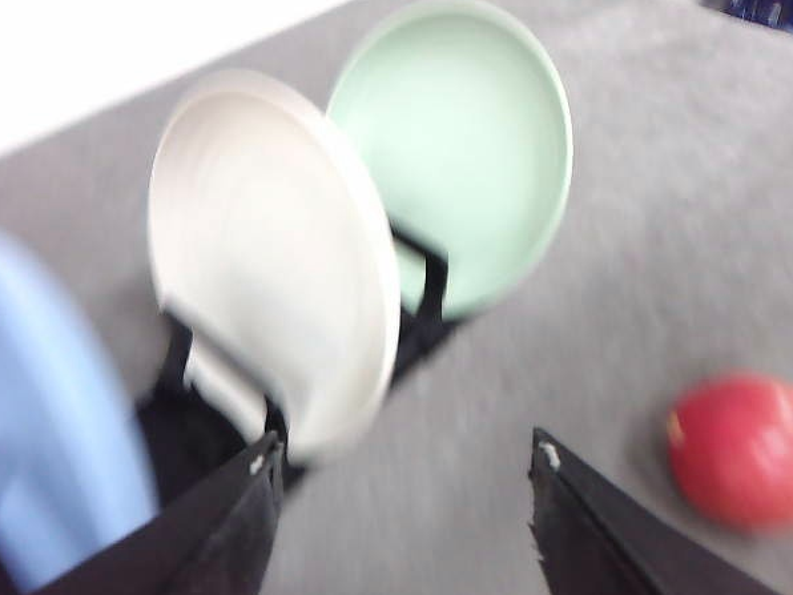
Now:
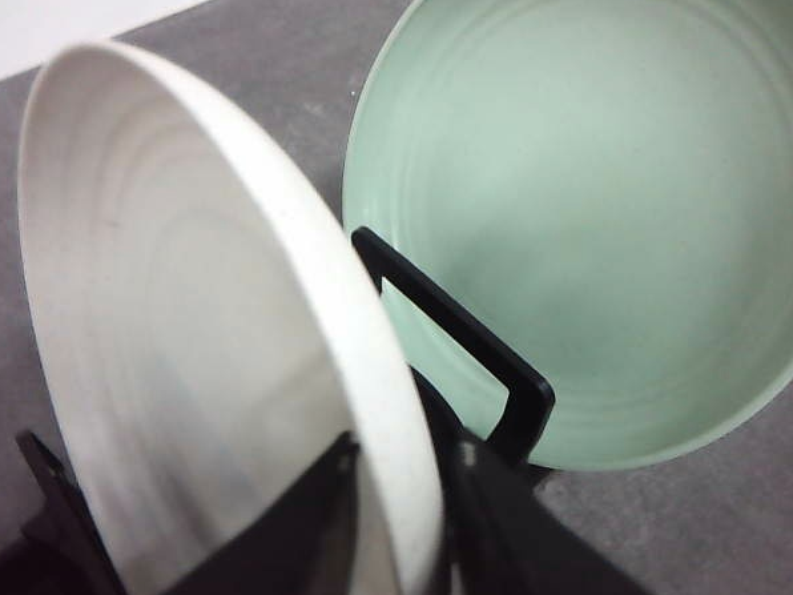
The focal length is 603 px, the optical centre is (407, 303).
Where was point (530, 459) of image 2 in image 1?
[442, 313]
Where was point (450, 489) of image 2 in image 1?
on the gripper
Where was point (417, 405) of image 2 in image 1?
[380, 203]
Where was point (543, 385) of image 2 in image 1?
[442, 258]
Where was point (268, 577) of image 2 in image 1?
on the gripper
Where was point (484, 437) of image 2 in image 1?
[418, 310]
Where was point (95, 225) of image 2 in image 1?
[195, 194]
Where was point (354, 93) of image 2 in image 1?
hidden
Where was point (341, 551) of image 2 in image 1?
on the gripper
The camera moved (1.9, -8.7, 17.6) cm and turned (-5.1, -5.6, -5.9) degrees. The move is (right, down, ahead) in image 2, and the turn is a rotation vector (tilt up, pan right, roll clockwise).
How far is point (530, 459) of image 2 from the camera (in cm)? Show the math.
Same point in image 1: (442, 313)
Lens distortion: small
With the camera's turn undone = (442, 313) rotated by (5.1, 5.6, 5.9) degrees = (503, 266)
Disparity in y = 266 - 459 = -193 px
Pixels from centre = 266 - 303 = -37 px
Depth = (focal length × move down - pixels from centre × move ahead) / disparity = (603 × (-8.7) - (-37) × 17.6) / (-193) = (-5246.1 - (-651.2)) / (-193) = -4594.9 / (-193) = 23.8 cm
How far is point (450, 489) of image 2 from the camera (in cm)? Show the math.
Same point in image 1: it moves with the camera, so can't triangulate
Estimated depth ≈ 11.0 cm
